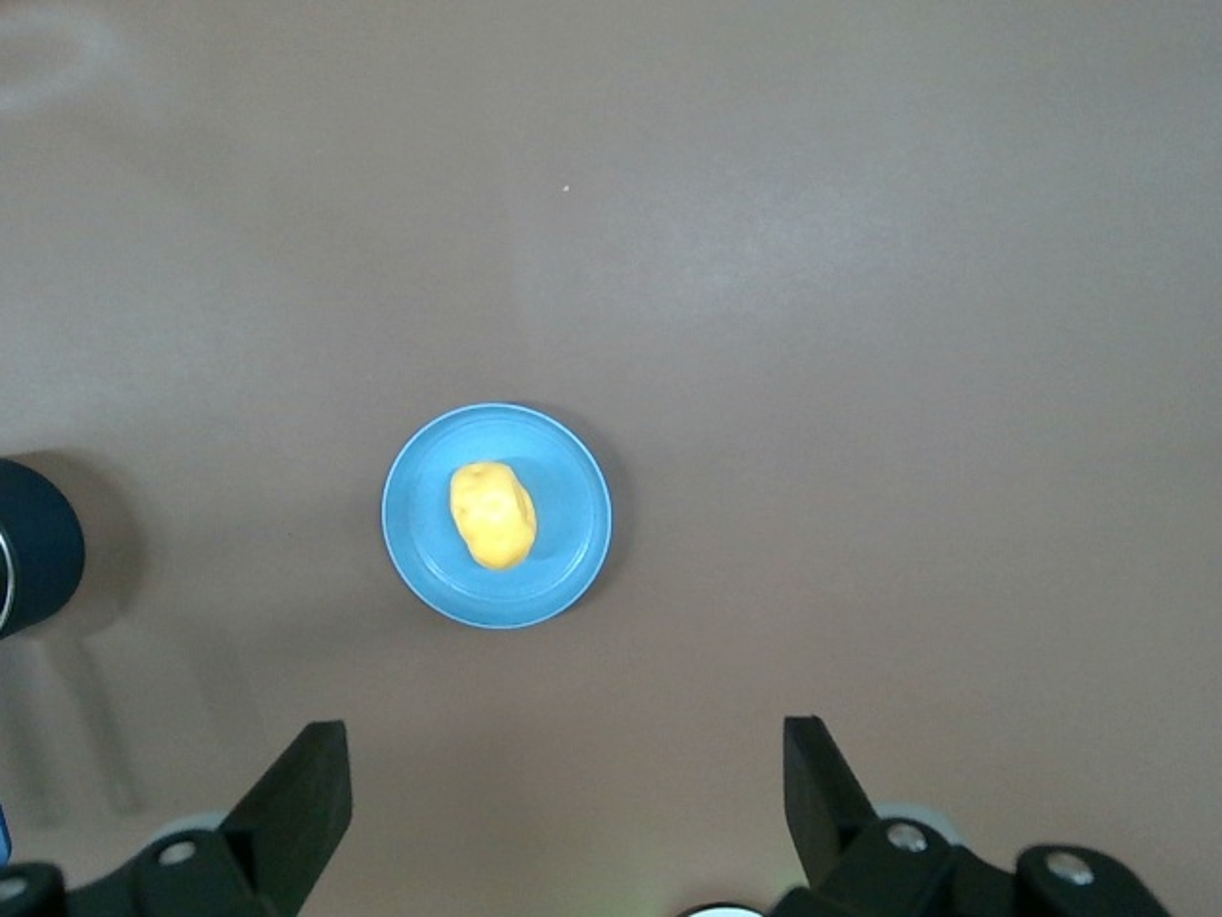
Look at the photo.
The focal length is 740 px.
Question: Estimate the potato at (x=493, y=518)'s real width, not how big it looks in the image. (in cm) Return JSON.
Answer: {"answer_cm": 6.3}

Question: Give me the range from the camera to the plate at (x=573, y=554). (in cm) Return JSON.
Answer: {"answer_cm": 64.2}

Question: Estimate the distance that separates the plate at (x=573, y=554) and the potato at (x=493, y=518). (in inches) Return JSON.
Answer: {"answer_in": 3.5}

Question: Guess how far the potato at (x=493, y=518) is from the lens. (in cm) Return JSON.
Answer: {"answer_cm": 58.9}

